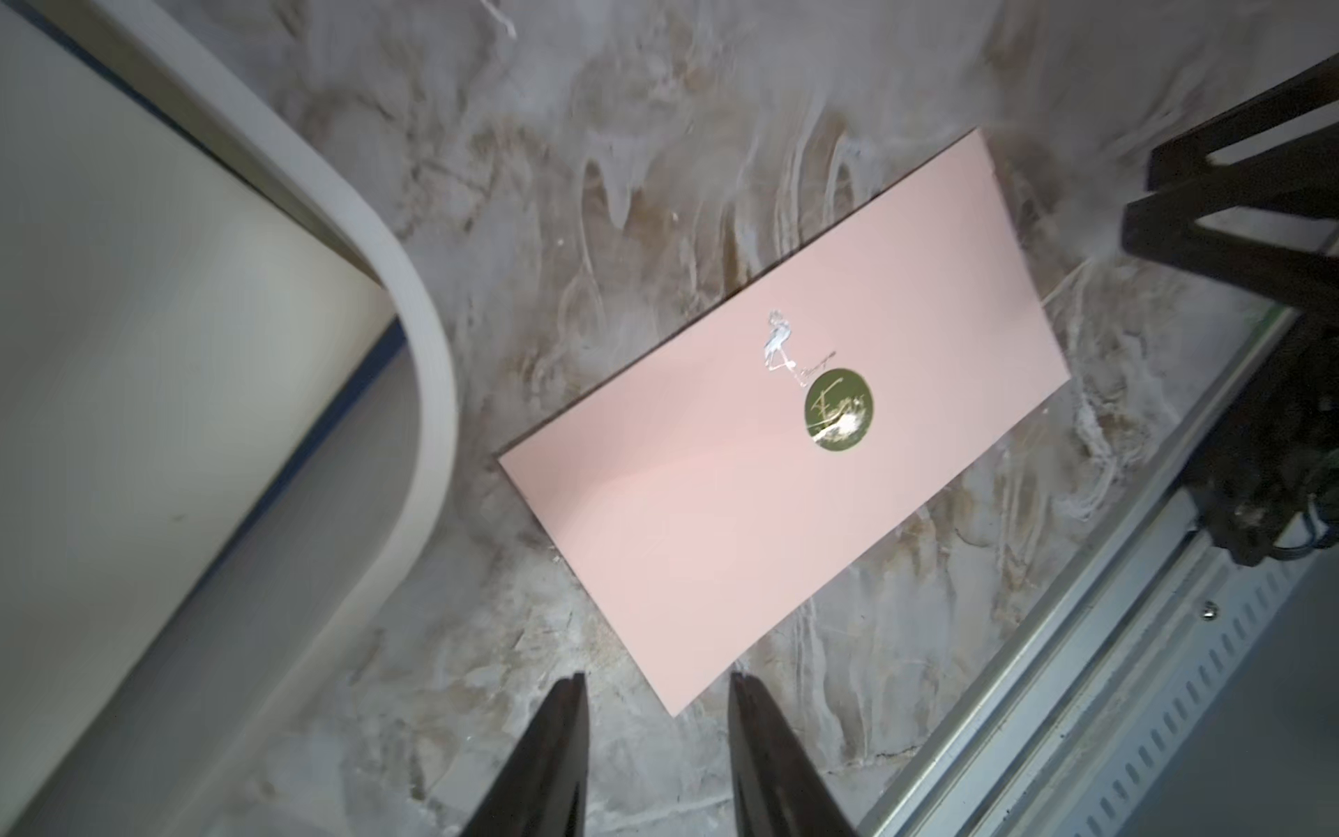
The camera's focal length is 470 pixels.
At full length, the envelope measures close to 8.9 in.
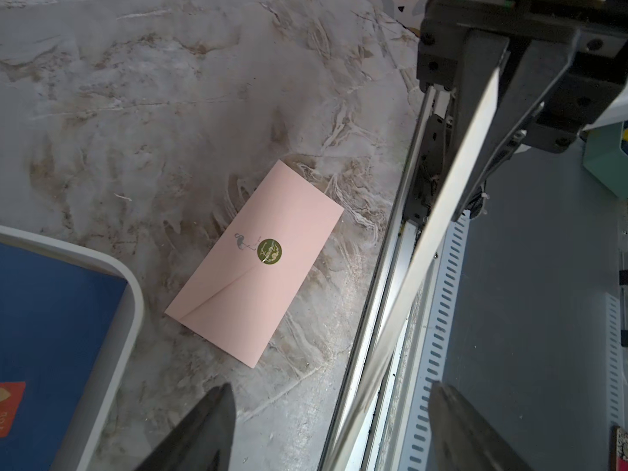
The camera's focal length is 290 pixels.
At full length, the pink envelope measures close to 8.5 in.
